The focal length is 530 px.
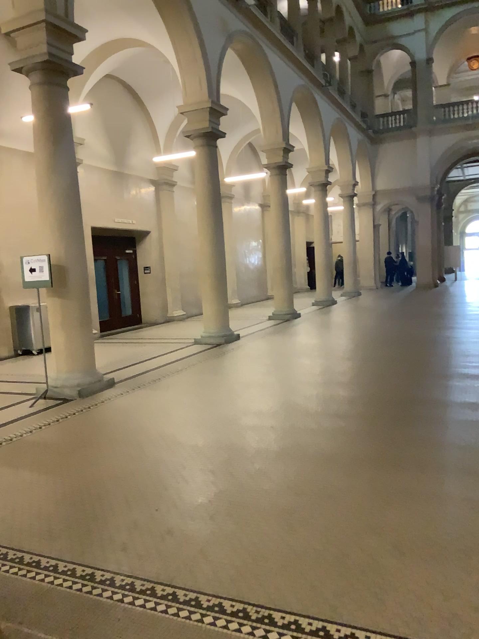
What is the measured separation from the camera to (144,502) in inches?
139

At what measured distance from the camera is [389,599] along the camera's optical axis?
239cm

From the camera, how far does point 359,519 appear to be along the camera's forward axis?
312cm

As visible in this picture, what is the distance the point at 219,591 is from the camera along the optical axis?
8.23 feet

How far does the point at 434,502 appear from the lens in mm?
3281

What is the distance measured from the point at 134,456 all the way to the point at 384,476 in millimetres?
1982

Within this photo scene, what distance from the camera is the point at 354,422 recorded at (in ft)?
16.0

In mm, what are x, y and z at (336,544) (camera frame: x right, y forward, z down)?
(532, 2865, 1252)

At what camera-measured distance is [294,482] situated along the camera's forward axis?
369 centimetres

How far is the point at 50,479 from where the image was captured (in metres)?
3.99

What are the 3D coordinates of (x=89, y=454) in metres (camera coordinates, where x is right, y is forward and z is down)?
(-1.25, 4.47, 1.20)

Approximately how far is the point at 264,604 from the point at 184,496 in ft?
4.12

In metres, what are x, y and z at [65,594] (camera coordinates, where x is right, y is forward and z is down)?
(-0.84, 2.57, 1.37)

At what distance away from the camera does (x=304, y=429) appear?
477 centimetres
